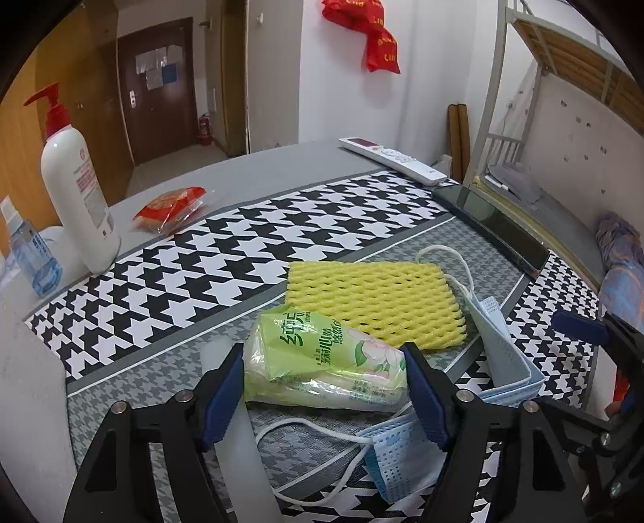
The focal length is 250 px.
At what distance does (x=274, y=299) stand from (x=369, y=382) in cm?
9.1

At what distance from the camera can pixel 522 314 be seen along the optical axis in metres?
0.16

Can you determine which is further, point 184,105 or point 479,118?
point 184,105

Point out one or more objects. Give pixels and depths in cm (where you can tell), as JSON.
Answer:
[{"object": "red snack packet", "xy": [169, 207], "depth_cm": 20.3}, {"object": "lotion pump bottle", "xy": [77, 193]}, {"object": "yellow foam net", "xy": [374, 298]}, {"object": "small blue bottle", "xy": [32, 258]}, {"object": "white foam strip", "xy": [234, 451], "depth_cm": 8.9}, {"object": "houndstooth mat", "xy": [181, 274], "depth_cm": 17.7}]

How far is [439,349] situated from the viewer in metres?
0.14

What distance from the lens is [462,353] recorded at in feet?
0.46

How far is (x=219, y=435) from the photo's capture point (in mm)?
70

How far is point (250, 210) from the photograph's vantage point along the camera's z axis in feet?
0.79

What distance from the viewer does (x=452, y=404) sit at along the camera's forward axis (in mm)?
70

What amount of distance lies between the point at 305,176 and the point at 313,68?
3.423ft

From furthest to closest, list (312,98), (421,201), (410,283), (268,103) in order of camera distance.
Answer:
1. (268,103)
2. (312,98)
3. (421,201)
4. (410,283)

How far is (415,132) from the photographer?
1.49 meters

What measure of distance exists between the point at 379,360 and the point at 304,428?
0.05m

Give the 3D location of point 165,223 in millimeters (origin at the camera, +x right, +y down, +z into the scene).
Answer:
(-151, -53, 197)

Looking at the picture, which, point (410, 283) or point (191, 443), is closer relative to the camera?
point (191, 443)

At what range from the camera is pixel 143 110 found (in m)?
2.00

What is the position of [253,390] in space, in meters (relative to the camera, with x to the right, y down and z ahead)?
(-0.030, 0.048, 0.097)

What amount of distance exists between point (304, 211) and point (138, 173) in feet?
10.99
